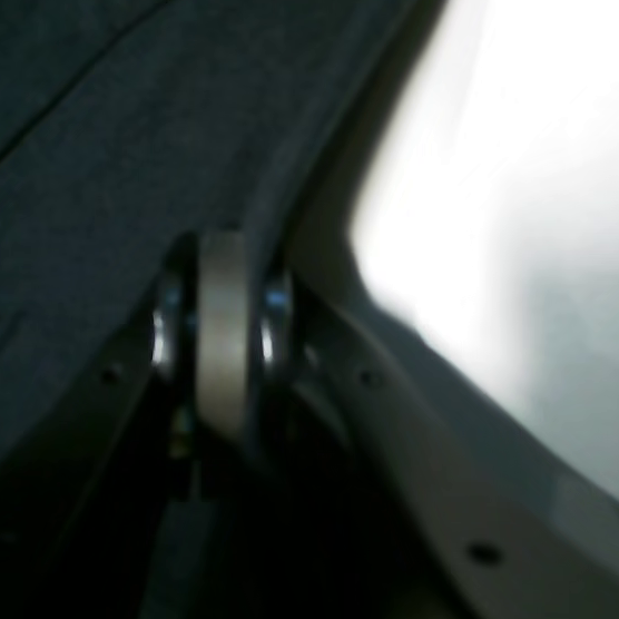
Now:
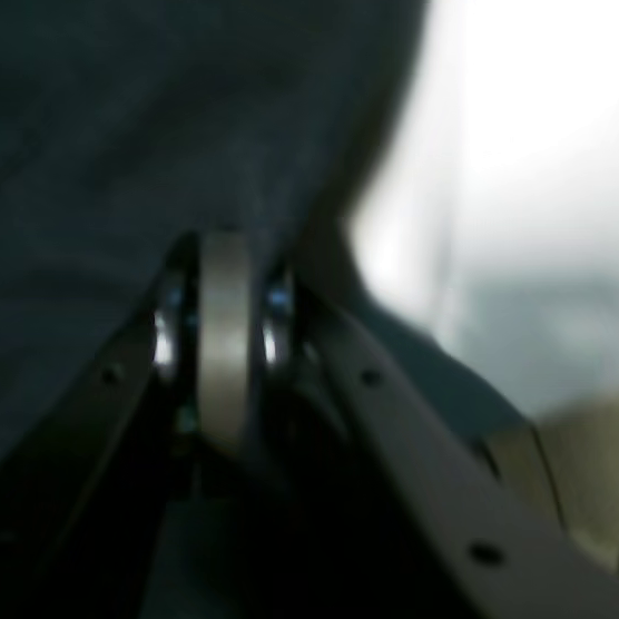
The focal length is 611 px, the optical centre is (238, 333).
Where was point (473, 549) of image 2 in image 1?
on the gripper
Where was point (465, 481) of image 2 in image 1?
on the gripper
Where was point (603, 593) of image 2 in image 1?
on the gripper
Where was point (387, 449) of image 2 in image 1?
on the gripper
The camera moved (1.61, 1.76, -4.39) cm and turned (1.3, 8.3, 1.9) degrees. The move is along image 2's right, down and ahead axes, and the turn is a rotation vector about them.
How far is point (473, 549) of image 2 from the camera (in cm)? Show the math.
Match in image 1: it moves with the camera, so can't triangulate
Depth by eye ~ 5.7 cm
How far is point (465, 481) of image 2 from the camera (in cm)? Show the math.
Match in image 1: it moves with the camera, so can't triangulate
Depth by eye ~ 6.6 cm
